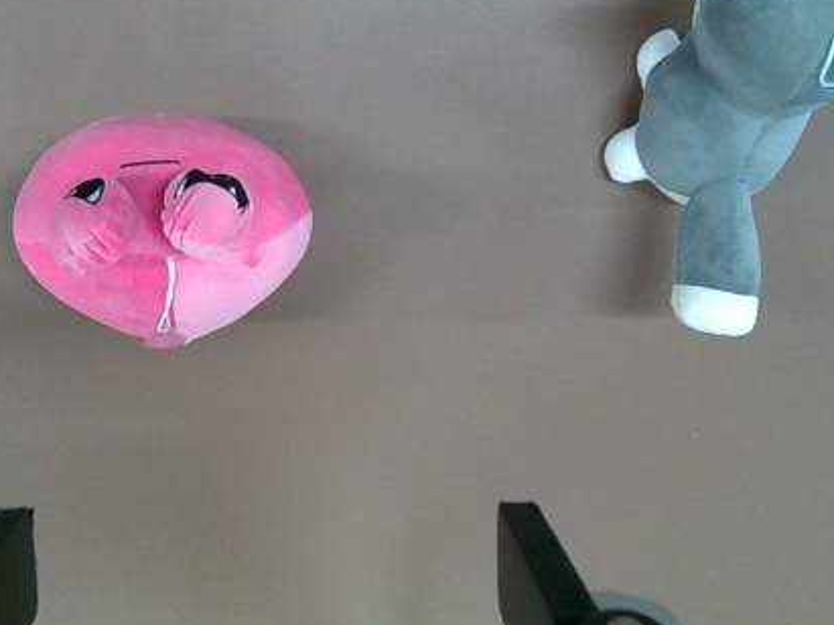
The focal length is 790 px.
1. In the real world, how wide is the pink toy @ (x=159, y=224)? [cm] Digits only.
16.8
2. The pink toy @ (x=159, y=224) is how far from the camera? [cm] Digits only.
44.4
